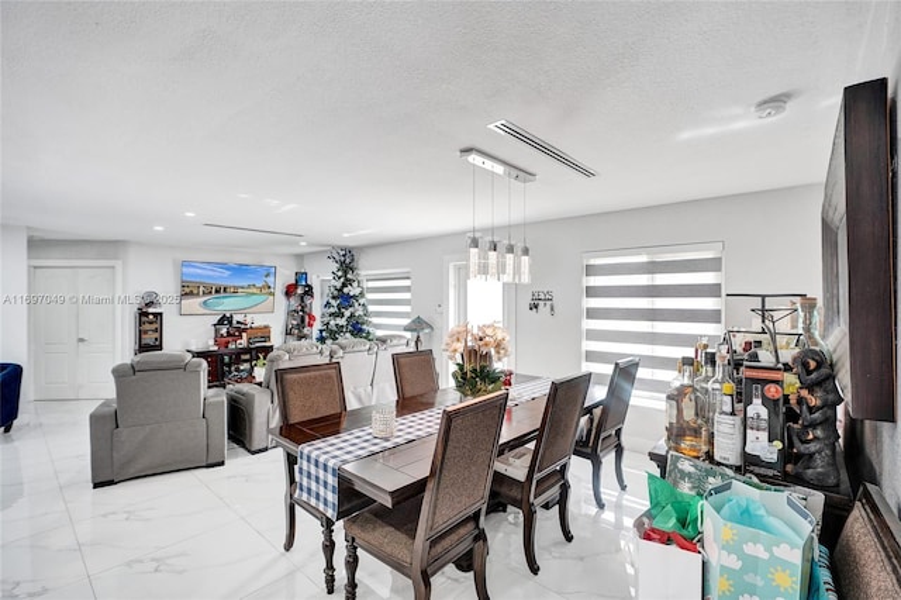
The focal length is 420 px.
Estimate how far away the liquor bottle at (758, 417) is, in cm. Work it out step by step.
Edge pixels: (757, 384), (756, 456)
True size ≈ 20.0 cm
Size in the image = sqrt((757 - 756)^2 + (456 - 384)^2) = 72 px
Distance = focal length * true size / size in the image = 420 * 20.0 / 72 = 116.7 cm
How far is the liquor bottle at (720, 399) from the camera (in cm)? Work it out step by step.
Edge pixels: (715, 349), (715, 449)
True size ≈ 31.6 cm
Size in the image = 449 - 349 = 100 px
Distance = focal length * true size / size in the image = 420 * 31.6 / 100 = 132.7 cm
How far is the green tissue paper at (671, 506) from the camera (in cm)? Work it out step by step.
Edge pixels: (647, 473), (695, 540)
True size ≈ 18.2 cm
Size in the image = sqrt((695 - 647)^2 + (540 - 473)^2) = 82 px
Distance = focal length * true size / size in the image = 420 * 18.2 / 82 = 93.2 cm
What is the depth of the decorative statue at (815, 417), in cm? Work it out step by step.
Edge pixels: (818, 348), (813, 486)
True size ≈ 36.8 cm
Size in the image = sqrt((818 - 813)^2 + (486 - 348)^2) = 138 px
Distance = focal length * true size / size in the image = 420 * 36.8 / 138 = 112.0 cm
